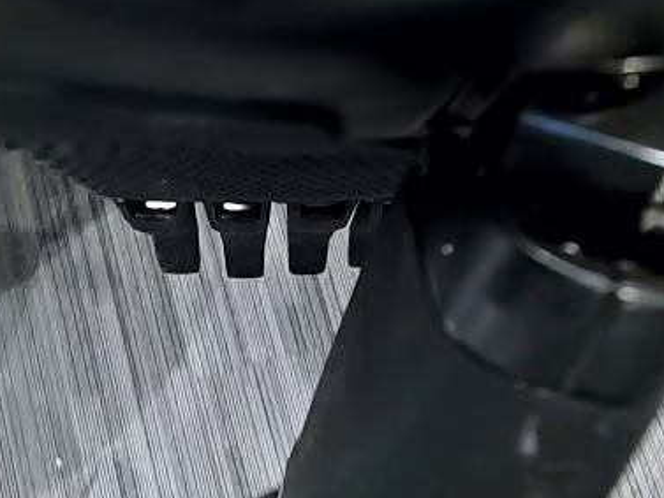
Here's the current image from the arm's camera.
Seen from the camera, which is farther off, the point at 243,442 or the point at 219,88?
The point at 243,442
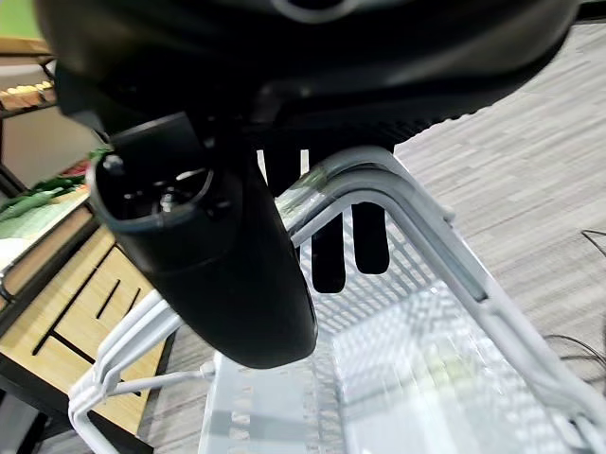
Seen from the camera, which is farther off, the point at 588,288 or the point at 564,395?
The point at 588,288
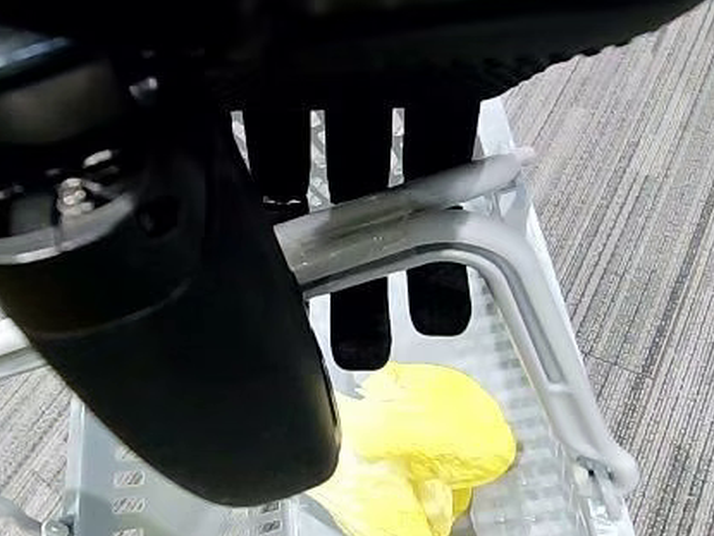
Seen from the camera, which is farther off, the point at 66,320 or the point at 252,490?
The point at 252,490
